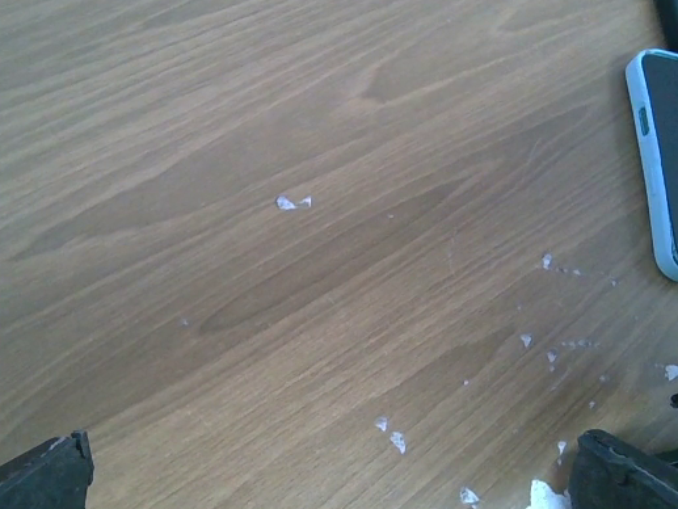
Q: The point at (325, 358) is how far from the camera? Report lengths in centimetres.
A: roughly 23.3 centimetres
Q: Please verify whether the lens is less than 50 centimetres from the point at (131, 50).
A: yep
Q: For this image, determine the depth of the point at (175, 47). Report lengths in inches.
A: roughly 10.9 inches
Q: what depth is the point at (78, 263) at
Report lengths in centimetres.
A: roughly 22.6 centimetres
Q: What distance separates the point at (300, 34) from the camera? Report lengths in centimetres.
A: roughly 29.7 centimetres
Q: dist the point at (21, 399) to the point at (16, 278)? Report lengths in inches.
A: roughly 2.1 inches
